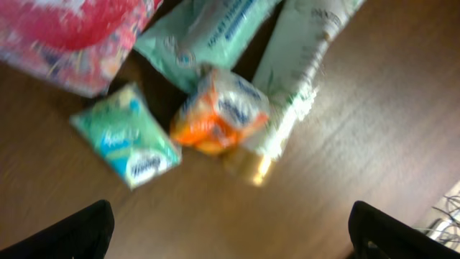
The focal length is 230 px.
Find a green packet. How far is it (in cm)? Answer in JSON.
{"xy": [117, 125], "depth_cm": 17.4}
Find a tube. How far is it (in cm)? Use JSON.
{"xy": [312, 21], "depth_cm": 18.1}
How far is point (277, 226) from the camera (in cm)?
29.5
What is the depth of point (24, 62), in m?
0.13
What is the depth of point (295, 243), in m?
0.31
